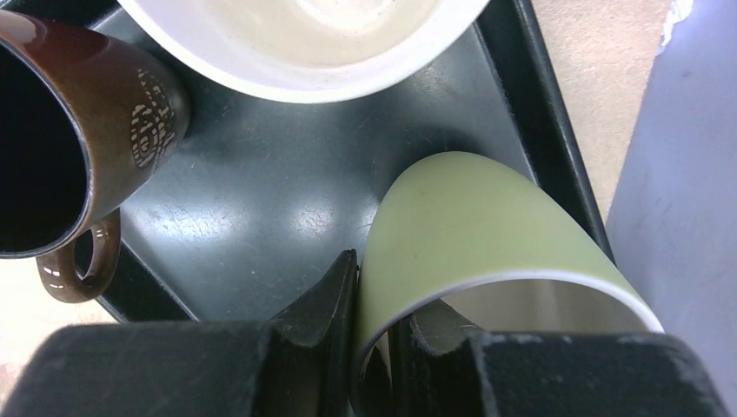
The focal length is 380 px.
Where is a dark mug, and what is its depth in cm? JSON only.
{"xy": [96, 106], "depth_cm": 10.1}
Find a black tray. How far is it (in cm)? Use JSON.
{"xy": [249, 212], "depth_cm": 19.8}
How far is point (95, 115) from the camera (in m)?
0.10
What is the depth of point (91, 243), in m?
0.14
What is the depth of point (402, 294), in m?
0.09
